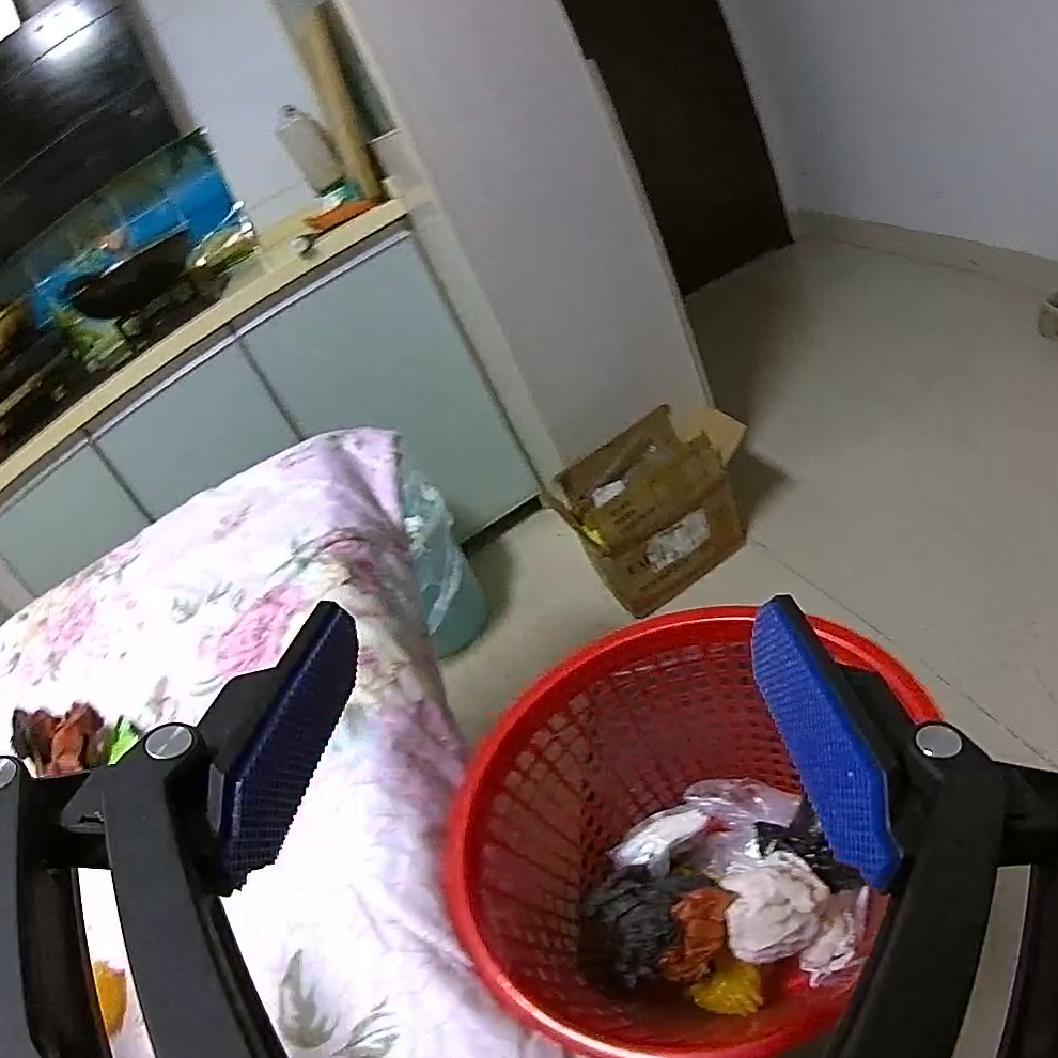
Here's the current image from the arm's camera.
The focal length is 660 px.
(1) Does the cardboard box near column 647, row 502 stretch wider than 700 mm?
A) No
B) Yes
Solution: A) No
(2) How far from the red basket near column 653, row 711 is the cardboard box near column 647, row 502?
A) 386 mm
B) 763 mm
C) 2973 mm
D) 1506 mm
Solution: B) 763 mm
(3) Pick the nearer of the red basket and the cardboard box near column 647, row 502.
A) the red basket
B) the cardboard box
Solution: A) the red basket
